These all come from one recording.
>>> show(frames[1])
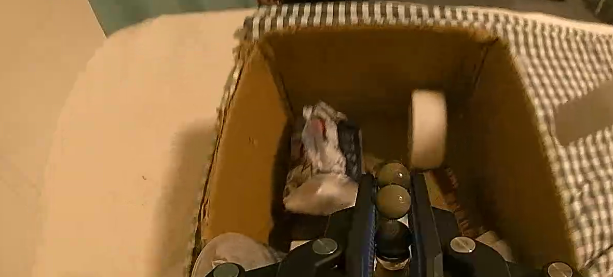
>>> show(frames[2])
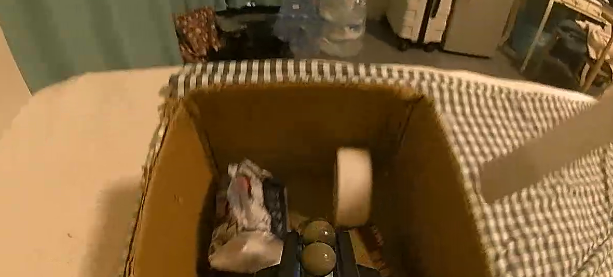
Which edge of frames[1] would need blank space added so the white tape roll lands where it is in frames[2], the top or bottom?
Top

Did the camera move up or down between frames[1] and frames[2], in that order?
Up

